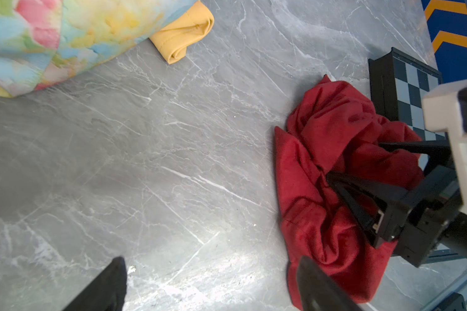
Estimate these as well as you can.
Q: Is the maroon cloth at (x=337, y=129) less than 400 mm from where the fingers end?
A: Yes.
